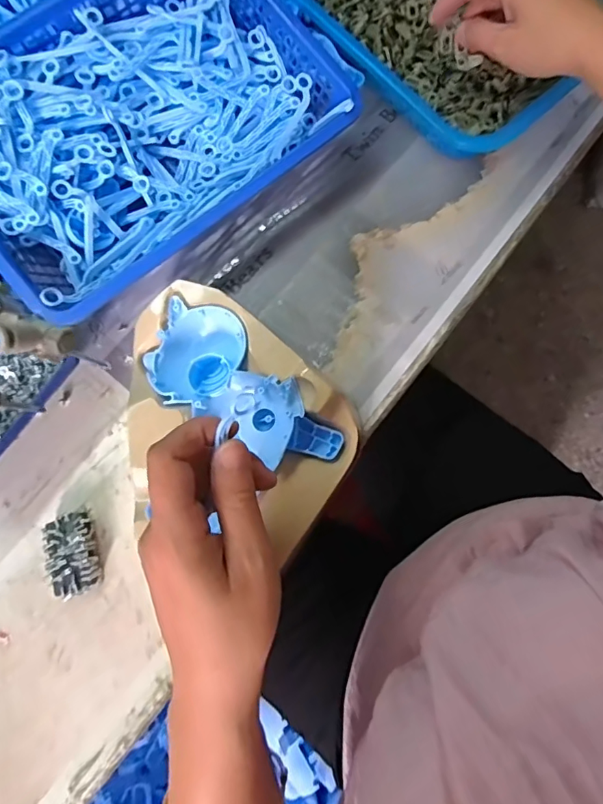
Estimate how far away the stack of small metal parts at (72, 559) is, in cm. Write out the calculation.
Edges: (62, 515), (81, 593)
Real size ≈ 5.7 cm
Size in the image = √((81 - 62)² + (593 - 515)²) = 80 px
Focal length ≈ 480 px
Distance from the camera = focal length · real size / size in the image = 480 · 5.7 / 80 = 34.2 cm
